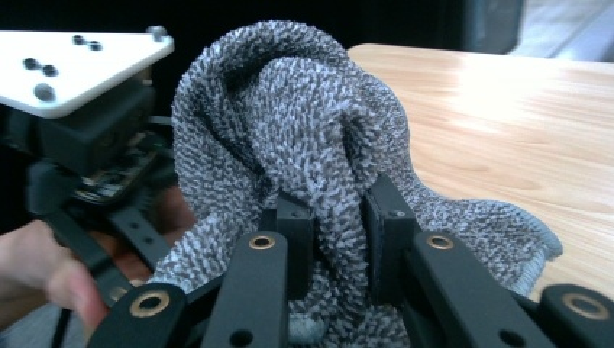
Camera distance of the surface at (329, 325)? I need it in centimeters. The surface at (329, 325) sits about 8.5 cm away.
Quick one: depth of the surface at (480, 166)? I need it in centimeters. Roughly 30.0 cm.
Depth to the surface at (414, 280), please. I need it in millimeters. Roughly 71 mm from the viewpoint.
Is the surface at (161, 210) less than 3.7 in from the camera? no
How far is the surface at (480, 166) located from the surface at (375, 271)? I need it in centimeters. Close to 26.7 cm.
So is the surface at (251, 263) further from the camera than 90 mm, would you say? no
